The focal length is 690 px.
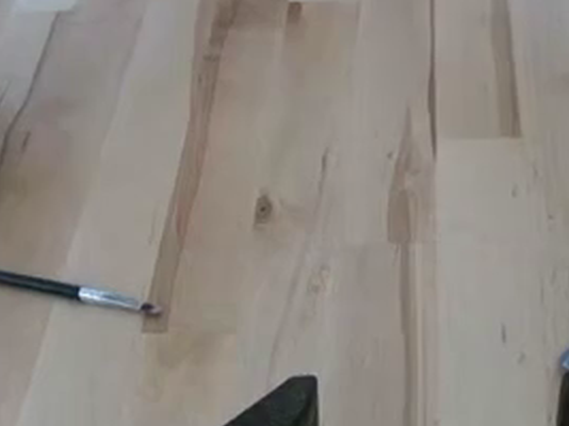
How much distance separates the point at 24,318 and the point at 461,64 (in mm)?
255

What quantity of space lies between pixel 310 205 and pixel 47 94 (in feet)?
0.572

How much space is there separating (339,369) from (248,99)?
0.169 meters

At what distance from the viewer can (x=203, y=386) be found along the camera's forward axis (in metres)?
0.292

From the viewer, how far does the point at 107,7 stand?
1.493 ft

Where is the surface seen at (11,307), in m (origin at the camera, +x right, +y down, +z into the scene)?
(-0.124, 0.044, 0.333)

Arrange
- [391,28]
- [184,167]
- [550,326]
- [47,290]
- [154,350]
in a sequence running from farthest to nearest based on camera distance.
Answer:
[391,28] → [184,167] → [47,290] → [154,350] → [550,326]

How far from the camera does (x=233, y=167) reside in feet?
1.187

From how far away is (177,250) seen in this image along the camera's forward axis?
0.336 metres

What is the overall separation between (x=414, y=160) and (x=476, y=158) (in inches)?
1.21

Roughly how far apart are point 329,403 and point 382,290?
0.187 feet

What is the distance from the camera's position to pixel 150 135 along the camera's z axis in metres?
0.385

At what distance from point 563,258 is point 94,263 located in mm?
218

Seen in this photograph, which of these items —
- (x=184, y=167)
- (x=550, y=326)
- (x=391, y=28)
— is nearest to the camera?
(x=550, y=326)

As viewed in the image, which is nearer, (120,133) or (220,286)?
(220,286)

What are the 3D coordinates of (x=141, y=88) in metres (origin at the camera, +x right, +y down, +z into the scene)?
(-0.078, -0.068, 0.407)

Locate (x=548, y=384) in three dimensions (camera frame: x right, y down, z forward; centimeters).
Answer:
(10.7, 6.9, 26.4)

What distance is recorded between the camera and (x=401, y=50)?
0.392 metres

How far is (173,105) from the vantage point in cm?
39.5

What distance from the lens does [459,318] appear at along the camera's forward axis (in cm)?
28.9

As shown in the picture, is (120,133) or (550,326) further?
(120,133)

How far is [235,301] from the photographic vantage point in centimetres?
31.4

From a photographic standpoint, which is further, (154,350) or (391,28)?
(391,28)
